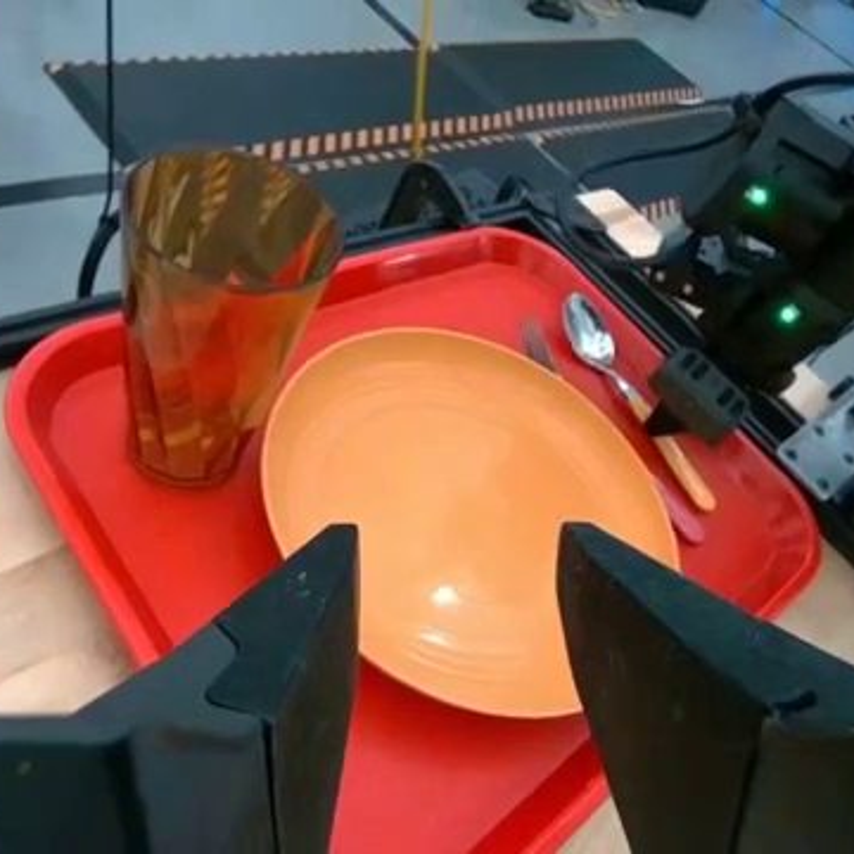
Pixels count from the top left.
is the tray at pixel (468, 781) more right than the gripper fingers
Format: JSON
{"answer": true}
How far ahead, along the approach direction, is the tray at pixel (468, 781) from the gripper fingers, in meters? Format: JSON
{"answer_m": 0.184}
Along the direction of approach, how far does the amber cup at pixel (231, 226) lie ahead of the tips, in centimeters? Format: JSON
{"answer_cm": 26.2}
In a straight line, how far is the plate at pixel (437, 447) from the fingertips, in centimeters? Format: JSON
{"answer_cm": 36.4}
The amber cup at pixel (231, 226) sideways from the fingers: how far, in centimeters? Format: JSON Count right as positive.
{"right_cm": -8.2}
